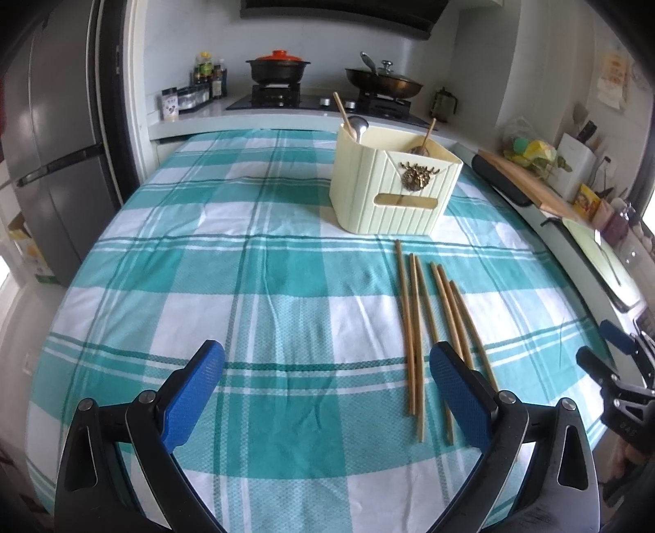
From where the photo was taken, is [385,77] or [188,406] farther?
[385,77]

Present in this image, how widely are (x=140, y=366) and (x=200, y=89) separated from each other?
3.194ft

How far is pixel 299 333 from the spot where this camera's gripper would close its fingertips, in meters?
0.102

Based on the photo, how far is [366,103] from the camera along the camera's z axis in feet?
2.734

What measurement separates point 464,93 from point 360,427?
52.52 inches

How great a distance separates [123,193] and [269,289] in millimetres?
787

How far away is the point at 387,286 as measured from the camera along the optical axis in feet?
0.916

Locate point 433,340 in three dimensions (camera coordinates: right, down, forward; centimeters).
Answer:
(11.0, 7.1, 23.6)

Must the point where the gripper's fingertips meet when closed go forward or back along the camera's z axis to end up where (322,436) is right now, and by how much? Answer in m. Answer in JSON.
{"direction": "forward", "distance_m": 0.032}

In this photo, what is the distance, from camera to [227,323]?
0.734ft

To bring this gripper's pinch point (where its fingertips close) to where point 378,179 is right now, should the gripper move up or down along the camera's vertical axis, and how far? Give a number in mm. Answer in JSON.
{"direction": "up", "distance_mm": 143}

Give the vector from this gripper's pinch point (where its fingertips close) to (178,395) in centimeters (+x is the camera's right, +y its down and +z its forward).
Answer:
(-5.0, 0.8, -6.2)

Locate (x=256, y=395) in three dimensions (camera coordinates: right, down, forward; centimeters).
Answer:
(-5.5, 9.9, 18.0)

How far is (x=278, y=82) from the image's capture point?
0.735 meters

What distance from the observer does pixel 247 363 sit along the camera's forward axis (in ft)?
0.651

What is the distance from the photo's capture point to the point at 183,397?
2.78 inches

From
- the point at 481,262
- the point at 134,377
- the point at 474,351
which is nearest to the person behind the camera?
the point at 134,377

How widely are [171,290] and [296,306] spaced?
140 millimetres

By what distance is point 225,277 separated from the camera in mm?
261

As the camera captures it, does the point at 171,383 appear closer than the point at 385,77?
Yes

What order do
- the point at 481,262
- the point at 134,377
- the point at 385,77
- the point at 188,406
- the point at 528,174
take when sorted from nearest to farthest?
the point at 188,406, the point at 134,377, the point at 481,262, the point at 528,174, the point at 385,77

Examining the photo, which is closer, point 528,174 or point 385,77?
point 528,174

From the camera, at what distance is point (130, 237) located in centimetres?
28.7

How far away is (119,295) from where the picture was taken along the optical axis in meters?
0.221

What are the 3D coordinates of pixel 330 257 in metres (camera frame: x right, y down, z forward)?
(0.006, -0.017, 0.303)

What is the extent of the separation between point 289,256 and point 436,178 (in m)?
0.211

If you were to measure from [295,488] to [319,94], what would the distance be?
133.5cm
